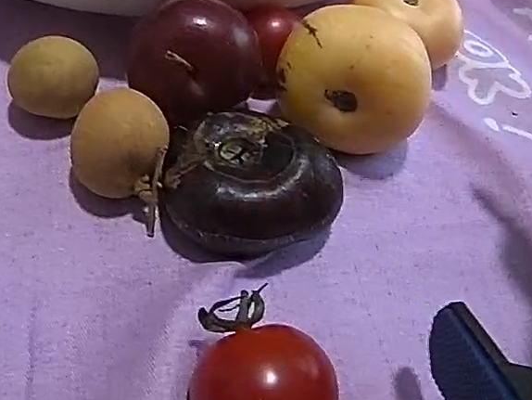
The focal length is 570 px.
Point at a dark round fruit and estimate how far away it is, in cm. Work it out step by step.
Pixel: (251, 183)
Endpoints: (162, 177), (343, 194)
Size in the image = √((343 - 162)² + (194 - 177)²) = 182 px
Actual size ≈ 4.7 cm
Depth = focal length · actual size / size in the image = 570 · 4.7 / 182 = 14.7 cm
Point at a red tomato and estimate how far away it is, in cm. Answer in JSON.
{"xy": [263, 396], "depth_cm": 10.1}
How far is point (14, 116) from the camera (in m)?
0.177
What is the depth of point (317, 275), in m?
0.146
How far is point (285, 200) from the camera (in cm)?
13.8
